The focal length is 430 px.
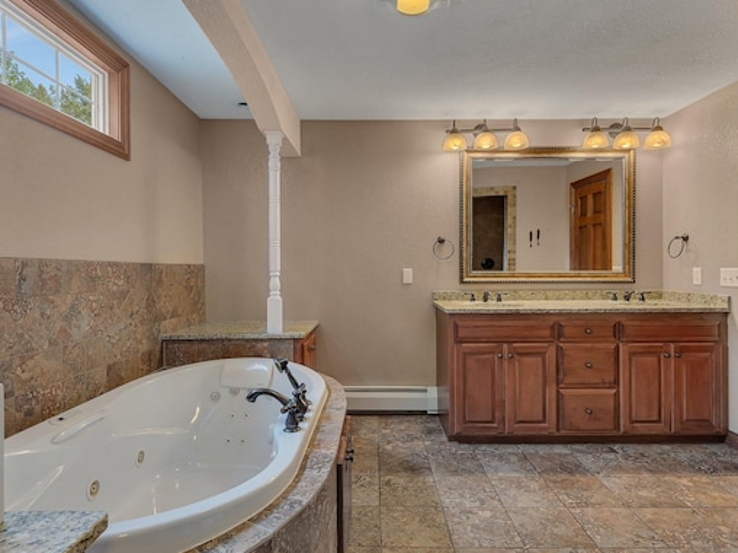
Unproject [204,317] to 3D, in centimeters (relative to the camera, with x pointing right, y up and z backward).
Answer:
(-130, -32, -341)

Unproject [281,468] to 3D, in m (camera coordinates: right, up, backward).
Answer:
(-0.24, -0.52, -1.19)

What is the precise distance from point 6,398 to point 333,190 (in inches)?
93.3

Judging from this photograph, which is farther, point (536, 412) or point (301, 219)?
point (301, 219)

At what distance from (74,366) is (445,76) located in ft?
8.15

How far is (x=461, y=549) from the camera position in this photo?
180cm

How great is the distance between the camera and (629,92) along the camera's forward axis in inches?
112

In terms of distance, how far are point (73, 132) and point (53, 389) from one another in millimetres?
1123

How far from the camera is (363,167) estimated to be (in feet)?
11.1

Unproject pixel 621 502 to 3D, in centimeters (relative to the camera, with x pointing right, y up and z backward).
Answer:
(124, -112, -214)

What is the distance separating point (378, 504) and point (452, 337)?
1.12 metres

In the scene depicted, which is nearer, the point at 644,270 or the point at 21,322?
the point at 21,322

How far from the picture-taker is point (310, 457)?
1.34 m

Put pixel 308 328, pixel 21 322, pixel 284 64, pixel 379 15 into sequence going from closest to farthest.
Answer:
1. pixel 21 322
2. pixel 379 15
3. pixel 284 64
4. pixel 308 328

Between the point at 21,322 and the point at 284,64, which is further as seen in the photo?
the point at 284,64

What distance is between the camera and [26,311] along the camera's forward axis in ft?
5.51

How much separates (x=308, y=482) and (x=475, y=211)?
2.65 m

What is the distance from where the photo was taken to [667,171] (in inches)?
129

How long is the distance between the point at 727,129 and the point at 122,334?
3835mm

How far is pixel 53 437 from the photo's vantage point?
1.49m

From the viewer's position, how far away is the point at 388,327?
3420mm

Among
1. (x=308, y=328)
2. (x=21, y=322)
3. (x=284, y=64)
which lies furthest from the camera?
(x=308, y=328)

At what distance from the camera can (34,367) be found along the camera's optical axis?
1.71 m
